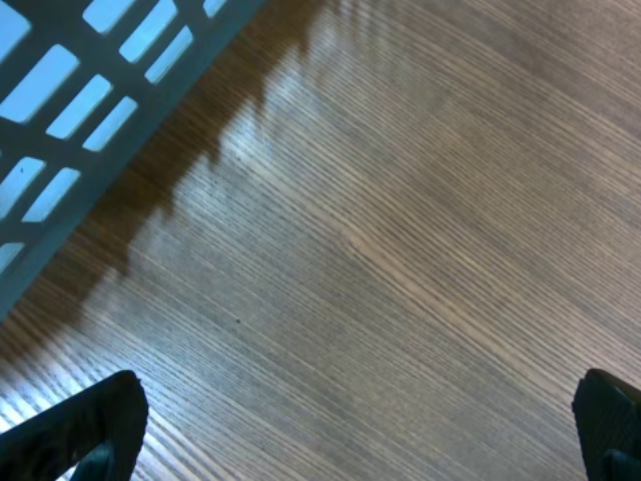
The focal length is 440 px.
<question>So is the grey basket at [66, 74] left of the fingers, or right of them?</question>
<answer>left</answer>
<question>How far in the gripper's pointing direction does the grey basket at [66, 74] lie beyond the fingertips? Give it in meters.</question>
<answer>approximately 0.078m</answer>
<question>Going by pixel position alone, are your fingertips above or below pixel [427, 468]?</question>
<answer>above</answer>
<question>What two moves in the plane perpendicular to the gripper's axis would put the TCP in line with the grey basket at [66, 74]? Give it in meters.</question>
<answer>left: 0.096m and up: 0.060m</answer>
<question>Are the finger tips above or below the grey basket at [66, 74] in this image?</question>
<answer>below</answer>
